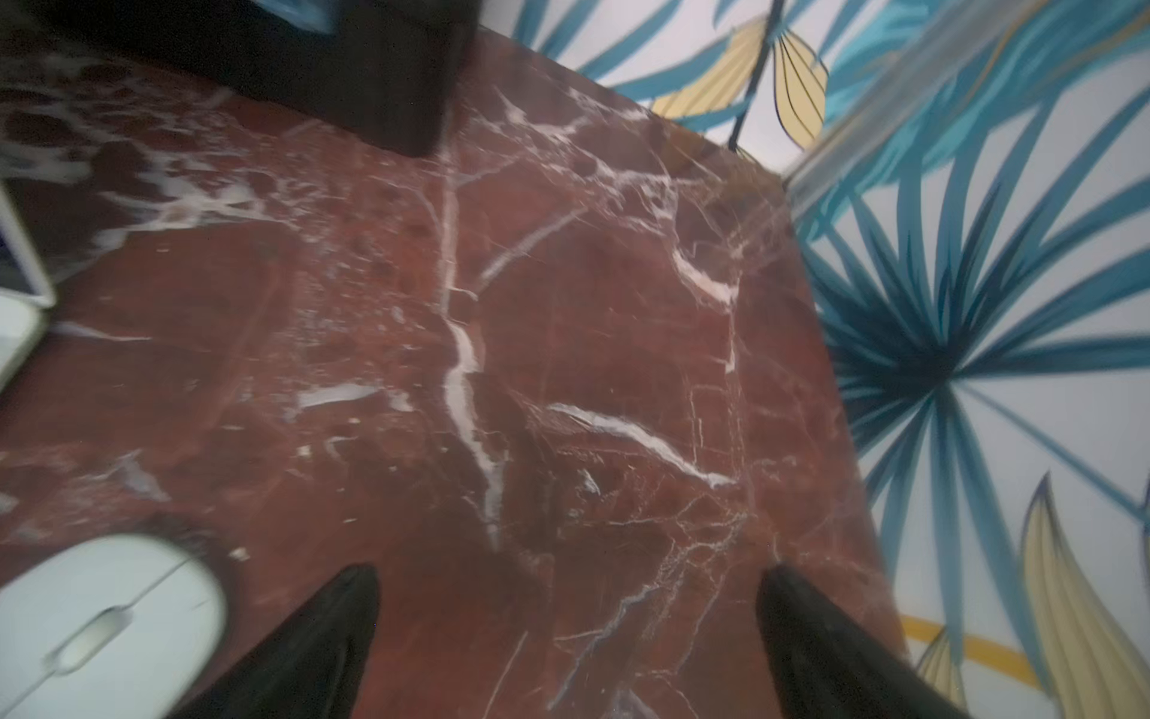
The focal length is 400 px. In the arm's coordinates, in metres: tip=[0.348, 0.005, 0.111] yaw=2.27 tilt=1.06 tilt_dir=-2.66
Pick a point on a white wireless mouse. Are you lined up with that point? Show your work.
White wireless mouse: pixel (109, 615)
Spot straight below the gripper: (481, 600)
Offset right in the picture ≈ -0.121 m
Offset up in the picture ≈ -0.008 m
Picture right, in the arm's axes = (cos(yaw), sin(yaw)) = (cos(2.27), sin(2.27)) = (-0.644, 0.765)
Picture up, in the arm's axes = (-sin(yaw), cos(yaw)) = (-0.765, -0.644)
Move = offset right × picture right + offset up × picture up = -0.121 × (-0.644, 0.765) + (-0.008) × (-0.765, -0.644) = (0.084, -0.087) m
Goal = tip + move = (0.348, 0.005) + (0.084, -0.087) = (0.432, -0.082) m
Length of the move = √(0.084² + (-0.087)²) = 0.121 m
Lined up (within 0.02 m)? 0.121 ≥ 0.02, so no
